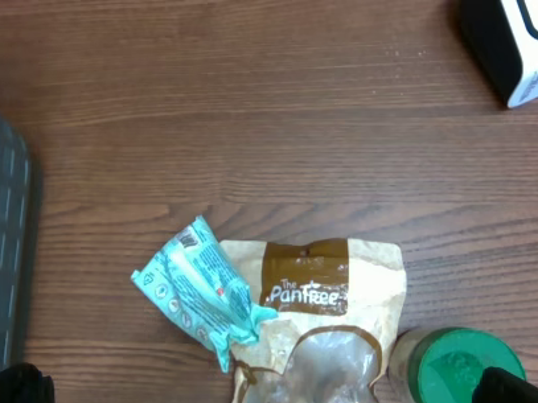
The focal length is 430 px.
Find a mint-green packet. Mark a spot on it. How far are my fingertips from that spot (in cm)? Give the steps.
Where the fingertips would meet: pixel (246, 390), depth ≈ 9.5 cm
Mint-green packet: pixel (189, 282), depth ≈ 33.6 cm
Forward = object depth − fingertip depth = 33.6 − 9.5 = 24.1 cm
Right of the fingertips ≈ -4.7 cm
Down from the fingertips ≈ 0.0 cm
Straight-line distance = √(forward² + right² + down²) = √(24.1² + (-4.7)² + 0.0²) = 24.6 cm
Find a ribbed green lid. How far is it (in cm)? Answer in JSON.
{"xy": [456, 352], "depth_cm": 26.6}
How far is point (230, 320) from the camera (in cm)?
31.5
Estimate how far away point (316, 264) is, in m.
0.34
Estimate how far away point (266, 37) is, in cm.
41.5
